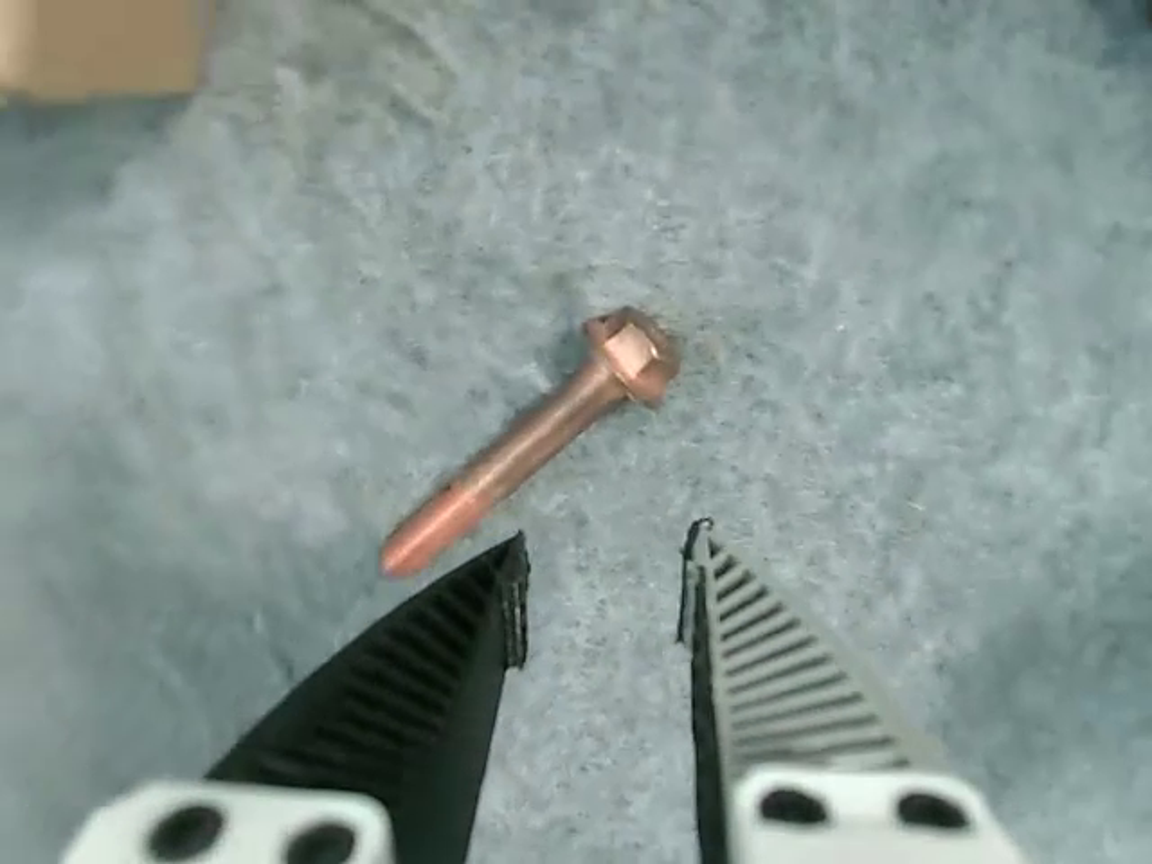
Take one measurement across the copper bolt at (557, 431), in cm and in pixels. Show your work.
Actual span: about 6.5 cm
Edges: (451, 545), (658, 324)
Span in pixels = sqrt((658 - 451)^2 + (545 - 324)^2) = 303 px
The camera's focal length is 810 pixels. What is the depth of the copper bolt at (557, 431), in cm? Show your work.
Depth = focal length * actual span / span in pixels = 810 * 6.5 / 303 = 17.4 cm
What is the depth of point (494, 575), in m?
0.12
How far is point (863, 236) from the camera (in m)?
0.15
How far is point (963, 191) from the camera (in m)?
0.15
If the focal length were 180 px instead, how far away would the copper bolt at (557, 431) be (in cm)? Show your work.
Depth = focal length * actual span / span in pixels = 180 * 6.5 / 303 = 3.9 cm
